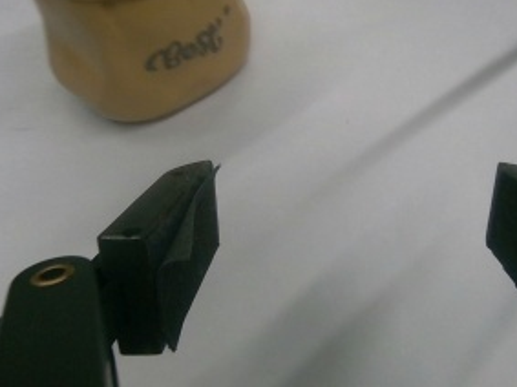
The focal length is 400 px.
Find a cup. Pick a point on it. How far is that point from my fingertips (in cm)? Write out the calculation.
Where the fingertips would meet: at (348, 194), depth ~ 11.4 cm
Cup: at (141, 39), depth ~ 13.8 cm
Forward = object depth - fingertip depth = 13.8 - 11.4 = 2.4 cm
Right of the fingertips ~ -7.0 cm
Down from the fingertips ~ -5.3 cm
Total distance = sqrt(forward**2 + right**2 + down**2) = sqrt(2.4**2 + (-7.0)**2 + (-5.3)**2) = 9.1 cm
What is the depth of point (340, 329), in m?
0.131
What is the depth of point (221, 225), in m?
0.149
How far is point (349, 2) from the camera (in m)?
0.228
